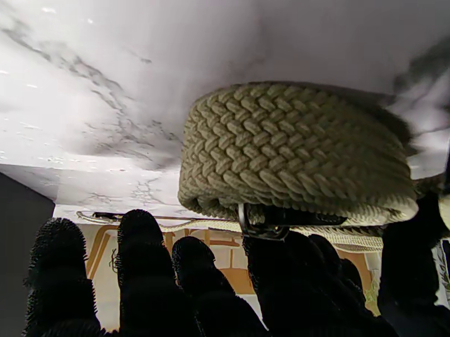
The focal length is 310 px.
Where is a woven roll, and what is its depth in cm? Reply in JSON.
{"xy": [291, 149], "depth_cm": 7.0}
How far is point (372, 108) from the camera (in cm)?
10.4
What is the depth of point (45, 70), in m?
0.085
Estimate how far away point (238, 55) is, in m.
0.079
